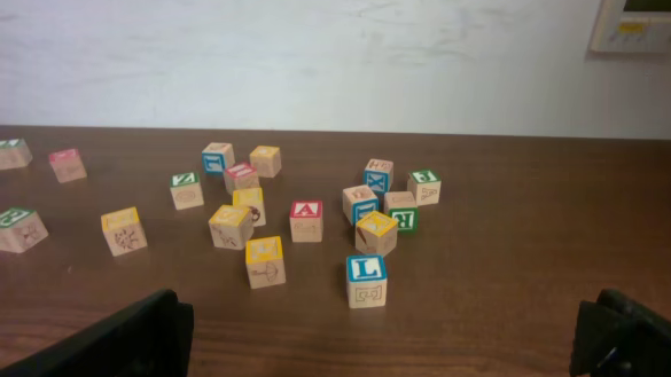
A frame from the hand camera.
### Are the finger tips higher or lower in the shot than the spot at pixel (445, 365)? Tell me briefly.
In the shot, the finger tips appear higher than the spot at pixel (445, 365).

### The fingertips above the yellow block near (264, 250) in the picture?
No.

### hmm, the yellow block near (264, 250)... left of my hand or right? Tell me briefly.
I'd say left.

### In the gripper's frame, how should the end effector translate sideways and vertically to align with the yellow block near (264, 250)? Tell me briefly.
Move 87mm to the left and 121mm down.

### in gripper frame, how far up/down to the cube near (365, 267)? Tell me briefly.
Go 123mm down.

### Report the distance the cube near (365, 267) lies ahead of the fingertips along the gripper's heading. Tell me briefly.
About 174mm, forward only.

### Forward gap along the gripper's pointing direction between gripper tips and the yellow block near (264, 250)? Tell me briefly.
About 194mm along the axis.

